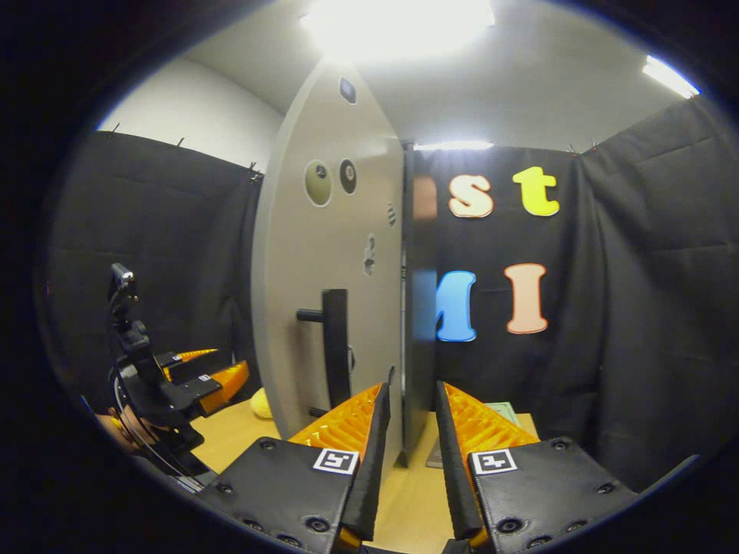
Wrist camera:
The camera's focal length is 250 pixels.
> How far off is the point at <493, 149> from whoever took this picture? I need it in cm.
94.1 centimeters.
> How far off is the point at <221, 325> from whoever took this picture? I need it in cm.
103.5 centimeters.
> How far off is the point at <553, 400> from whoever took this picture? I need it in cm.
67.3 centimeters.
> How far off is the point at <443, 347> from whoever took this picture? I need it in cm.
89.6 centimeters.
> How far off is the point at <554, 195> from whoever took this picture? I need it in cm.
78.6 centimeters.
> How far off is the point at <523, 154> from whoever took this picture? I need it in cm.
87.0 centimeters.
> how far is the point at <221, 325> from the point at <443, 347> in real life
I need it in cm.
104.1 centimeters.
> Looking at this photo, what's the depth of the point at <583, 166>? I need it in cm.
69.2 centimeters.
